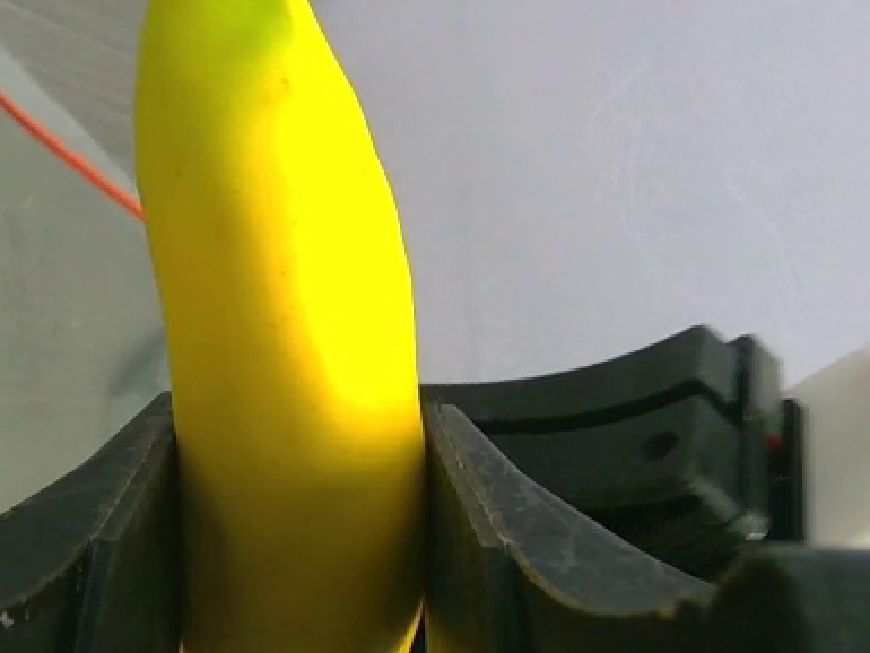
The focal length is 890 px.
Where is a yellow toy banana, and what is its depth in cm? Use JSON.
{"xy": [279, 258], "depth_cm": 10.4}
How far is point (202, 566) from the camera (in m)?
0.118
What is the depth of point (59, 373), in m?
0.488
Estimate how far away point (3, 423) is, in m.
0.449
